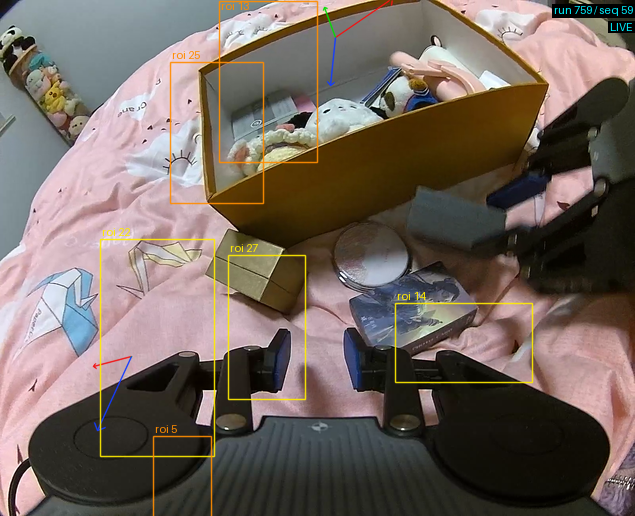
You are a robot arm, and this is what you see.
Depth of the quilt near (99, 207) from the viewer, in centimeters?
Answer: It's roughly 31.7 cm from the lens.
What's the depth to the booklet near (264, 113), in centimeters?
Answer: 32.1 cm or so.
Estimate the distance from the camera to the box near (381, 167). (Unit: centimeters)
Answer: 21.9 cm from the camera.
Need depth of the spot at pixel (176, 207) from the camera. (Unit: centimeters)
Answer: It's roughly 31.0 cm from the lens.
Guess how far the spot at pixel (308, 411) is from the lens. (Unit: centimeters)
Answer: About 17.5 cm.
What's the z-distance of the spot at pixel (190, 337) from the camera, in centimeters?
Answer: The depth is 20.8 cm.
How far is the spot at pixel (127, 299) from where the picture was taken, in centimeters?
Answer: Estimated at 23.3 cm.
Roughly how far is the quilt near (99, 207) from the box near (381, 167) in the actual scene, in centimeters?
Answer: I get 36.2 cm.
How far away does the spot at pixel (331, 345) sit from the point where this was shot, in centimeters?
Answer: About 21.1 cm.
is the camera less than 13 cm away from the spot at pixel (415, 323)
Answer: no
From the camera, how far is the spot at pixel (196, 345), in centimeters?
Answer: Somewhere near 20.3 cm.
